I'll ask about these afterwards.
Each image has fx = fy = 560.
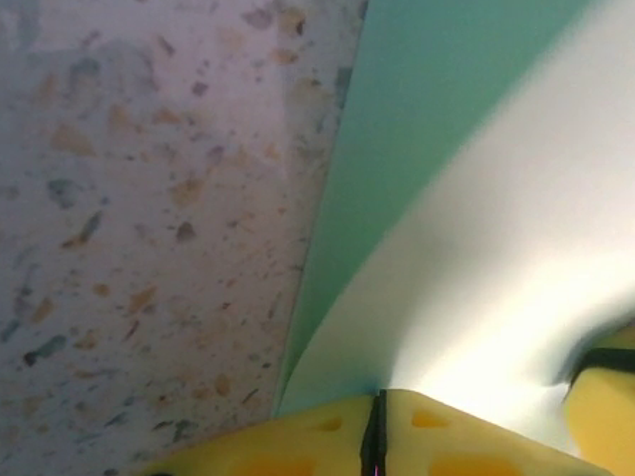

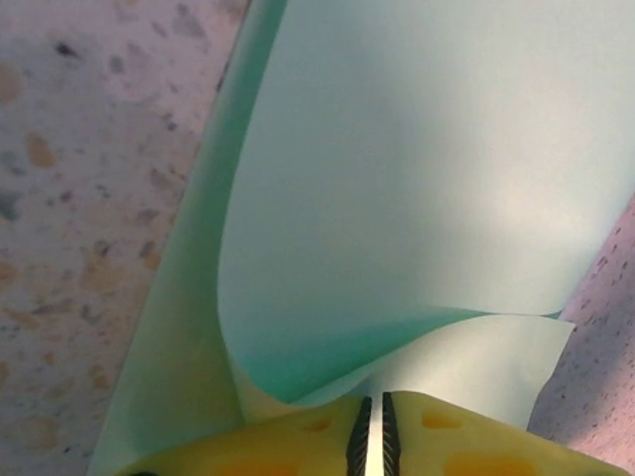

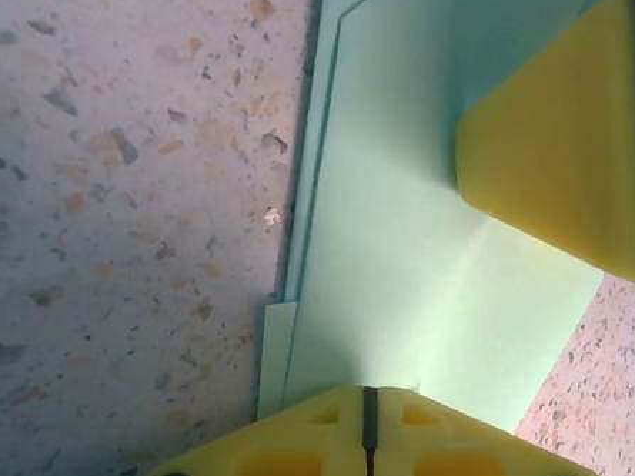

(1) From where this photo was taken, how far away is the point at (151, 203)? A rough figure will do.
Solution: 7 centimeters.
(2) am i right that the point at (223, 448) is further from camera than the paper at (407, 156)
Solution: Nope.
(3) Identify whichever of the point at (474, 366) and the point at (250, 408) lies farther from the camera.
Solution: The point at (474, 366).
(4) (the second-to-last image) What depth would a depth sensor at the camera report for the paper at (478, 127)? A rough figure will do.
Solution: 8 centimeters.
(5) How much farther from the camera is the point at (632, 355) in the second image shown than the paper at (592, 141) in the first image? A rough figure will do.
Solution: 10 centimeters.
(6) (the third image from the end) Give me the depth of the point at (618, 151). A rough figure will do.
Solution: 9 centimeters.
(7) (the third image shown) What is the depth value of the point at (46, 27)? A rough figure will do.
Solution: 6 centimeters.
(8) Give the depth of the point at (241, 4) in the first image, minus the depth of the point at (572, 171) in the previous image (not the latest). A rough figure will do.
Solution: -5 centimeters.
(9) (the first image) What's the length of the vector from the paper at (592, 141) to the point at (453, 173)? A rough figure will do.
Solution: 3 centimeters.
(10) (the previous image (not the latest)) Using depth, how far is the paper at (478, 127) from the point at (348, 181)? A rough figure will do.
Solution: 2 centimeters.
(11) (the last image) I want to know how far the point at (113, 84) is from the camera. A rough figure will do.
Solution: 7 centimeters.
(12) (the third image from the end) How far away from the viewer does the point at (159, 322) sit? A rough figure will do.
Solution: 6 centimeters.
